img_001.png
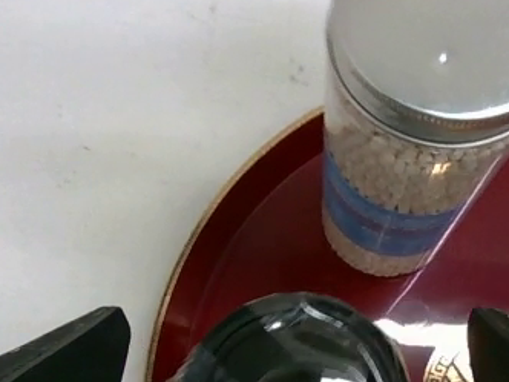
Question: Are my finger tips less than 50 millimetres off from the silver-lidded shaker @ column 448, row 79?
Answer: No.

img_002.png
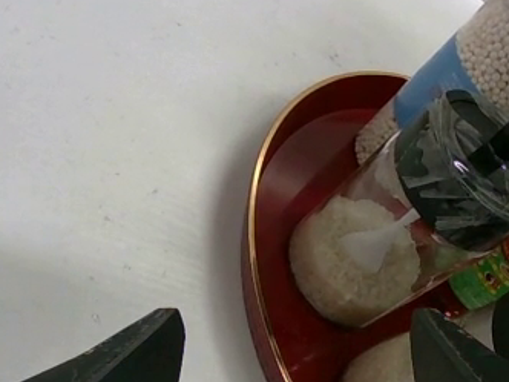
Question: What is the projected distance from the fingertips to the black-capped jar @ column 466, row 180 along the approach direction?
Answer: 74 millimetres.

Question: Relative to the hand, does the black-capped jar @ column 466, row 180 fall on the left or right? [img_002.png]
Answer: Right.

